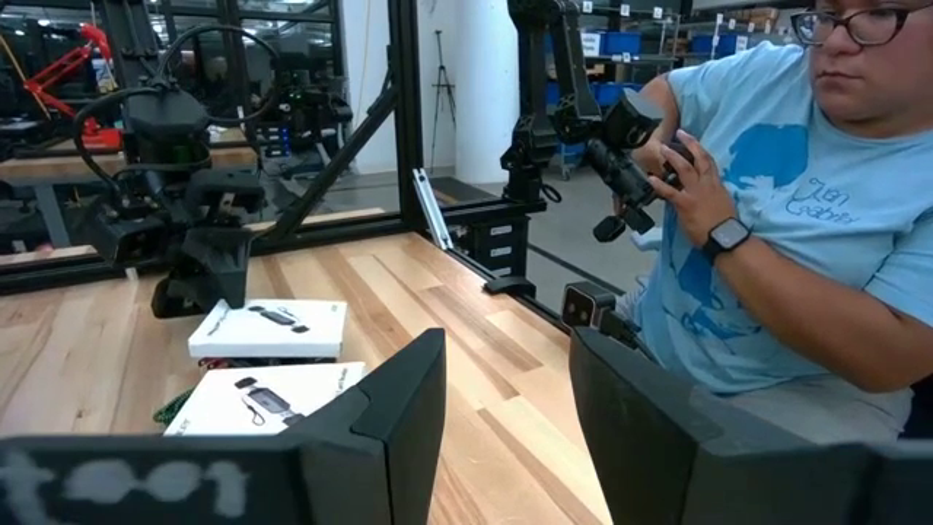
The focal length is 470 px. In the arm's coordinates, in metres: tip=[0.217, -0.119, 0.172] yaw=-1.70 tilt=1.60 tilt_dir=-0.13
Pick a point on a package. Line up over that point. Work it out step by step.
Package: pixel (293, 327)
Where the gripper would land: below the image
Gap right in the image ≈ -0.157 m
Gap up in the image ≈ 0.257 m
Image right, in the arm's axes = (cos(yaw), sin(yaw)) = (cos(-1.70), sin(-1.70)) = (-0.129, -0.992)
Image up, in the arm's axes = (-sin(yaw), cos(yaw)) = (0.992, -0.129)
Move = gap right * image right + gap up * image up = -0.157 * (-0.129, -0.992) + 0.257 * (0.992, -0.129) = (0.275, 0.123) m
New position = tip + move = (0.217, -0.119) + (0.275, 0.123) = (0.492, 0.004) m
Distance to move = sqrt(0.275^2 + 0.123^2) = 0.301 m
Already lined up (within 0.02 m)? 0.301 >= 0.02, so no
